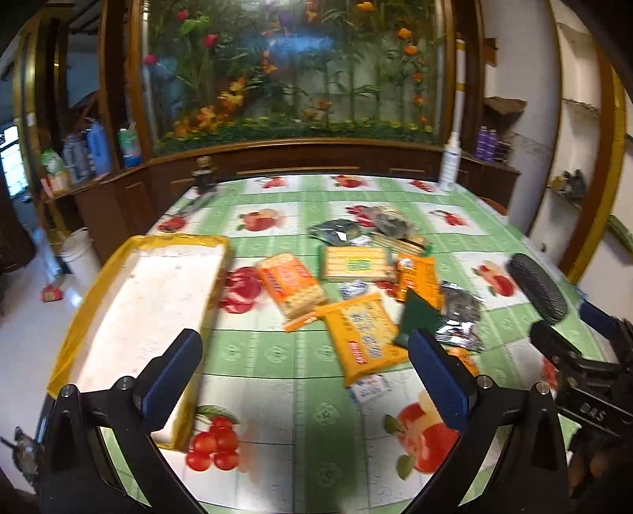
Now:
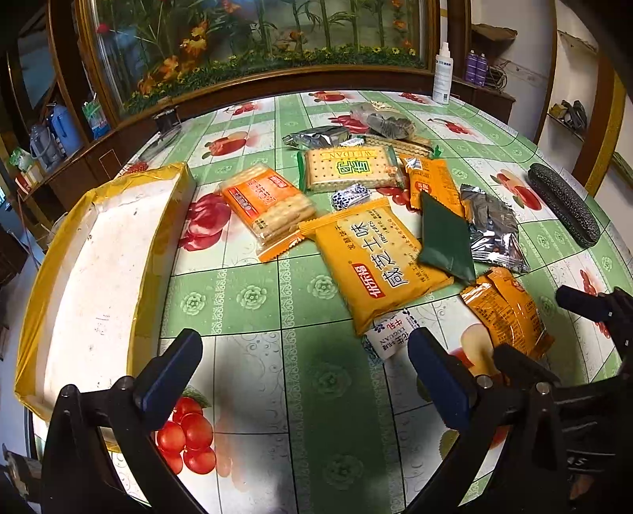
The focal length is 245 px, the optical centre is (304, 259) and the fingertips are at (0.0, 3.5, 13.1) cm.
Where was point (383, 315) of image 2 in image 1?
[364, 375]
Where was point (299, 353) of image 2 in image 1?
[306, 395]
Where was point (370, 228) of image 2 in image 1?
[363, 316]
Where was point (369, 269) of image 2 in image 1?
[358, 345]
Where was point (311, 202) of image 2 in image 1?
[324, 291]
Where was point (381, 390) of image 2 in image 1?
[358, 423]
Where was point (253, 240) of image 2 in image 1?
[279, 314]
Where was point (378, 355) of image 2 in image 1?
[358, 400]
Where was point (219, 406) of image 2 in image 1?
[245, 424]
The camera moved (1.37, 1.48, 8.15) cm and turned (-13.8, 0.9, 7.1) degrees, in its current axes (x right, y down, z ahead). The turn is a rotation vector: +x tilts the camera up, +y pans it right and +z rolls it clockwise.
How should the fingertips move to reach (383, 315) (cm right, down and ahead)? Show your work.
Match in image 1: (364, 375)
Lens distortion: too large to triangulate
Depth ≈ 13.9 cm
Right of the camera ≈ 4.8 cm
Down from the camera ≈ 3.4 cm
Offset = (right, down, depth) - fingertips = (4.8, 3.4, 13.9) - (0.0, 3.5, 13.1) = (4.8, -0.1, 0.8) cm
Would closing now pinch that exact spot? maybe
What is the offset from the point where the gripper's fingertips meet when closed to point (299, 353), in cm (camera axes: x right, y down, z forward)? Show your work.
Match in image 1: (306, 395)
Lens distortion: too large to triangulate
Depth ≈ 14.4 cm
Right of the camera ≈ -0.3 cm
Down from the camera ≈ 5.9 cm
Offset = (right, down, depth) - fingertips = (-0.3, 5.9, 14.4) - (0.0, 3.5, 13.1) = (-0.3, 2.4, 1.3) cm
Would closing now pinch that exact spot? no
